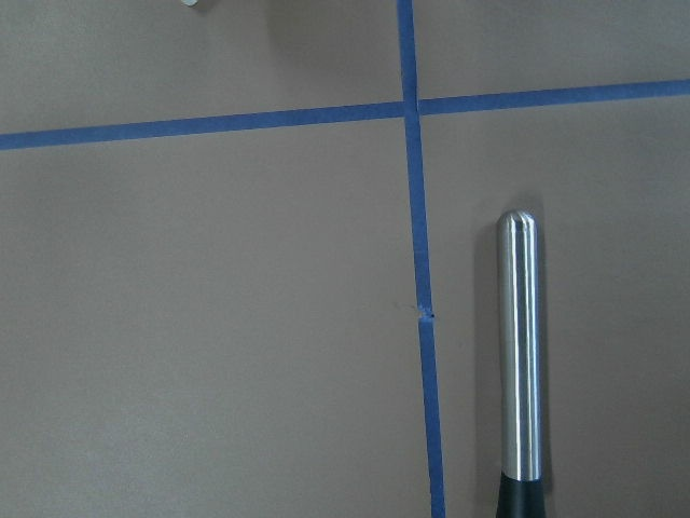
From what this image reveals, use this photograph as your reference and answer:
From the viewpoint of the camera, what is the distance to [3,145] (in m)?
0.324

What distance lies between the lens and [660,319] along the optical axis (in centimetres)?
33.8

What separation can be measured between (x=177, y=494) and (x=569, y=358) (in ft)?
0.939

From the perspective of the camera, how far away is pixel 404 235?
1.088ft

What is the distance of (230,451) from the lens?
346 millimetres

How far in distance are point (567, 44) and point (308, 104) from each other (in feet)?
0.558

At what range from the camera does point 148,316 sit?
33.6cm

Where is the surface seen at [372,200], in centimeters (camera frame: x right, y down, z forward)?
(1.8, -4.1, 32.9)

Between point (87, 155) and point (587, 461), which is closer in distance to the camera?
point (87, 155)

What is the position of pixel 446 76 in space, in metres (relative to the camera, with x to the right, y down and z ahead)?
(0.065, -0.119, 0.322)

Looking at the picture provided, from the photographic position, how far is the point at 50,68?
320 mm

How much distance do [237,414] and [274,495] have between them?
0.208 feet

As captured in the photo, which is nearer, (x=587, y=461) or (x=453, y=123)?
(x=453, y=123)

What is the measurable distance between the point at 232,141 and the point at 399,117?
10.9 centimetres

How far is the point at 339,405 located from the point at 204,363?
9.6 centimetres

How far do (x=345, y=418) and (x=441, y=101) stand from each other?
22.0 cm

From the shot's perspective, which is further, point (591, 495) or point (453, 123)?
point (591, 495)

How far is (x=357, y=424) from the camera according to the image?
0.344 m

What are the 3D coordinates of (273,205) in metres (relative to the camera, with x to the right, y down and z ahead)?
(-0.047, -0.037, 0.329)

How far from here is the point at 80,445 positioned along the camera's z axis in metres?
0.345

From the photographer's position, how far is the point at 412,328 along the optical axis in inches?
13.30
